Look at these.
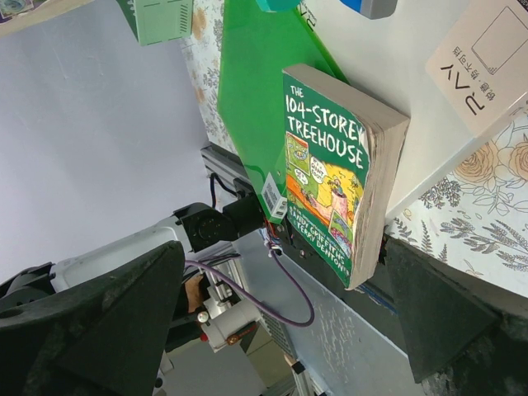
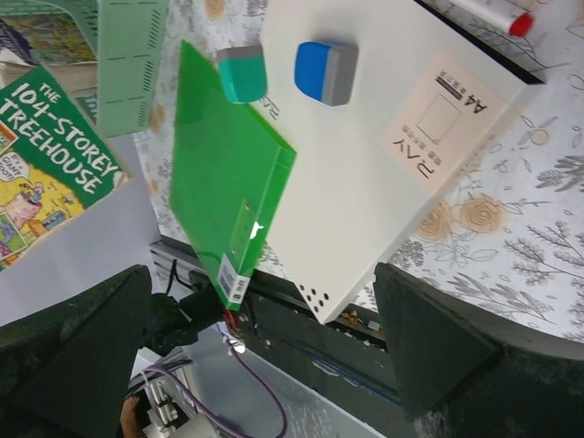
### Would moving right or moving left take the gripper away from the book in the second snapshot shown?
right

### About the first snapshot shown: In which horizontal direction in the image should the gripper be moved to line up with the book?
right

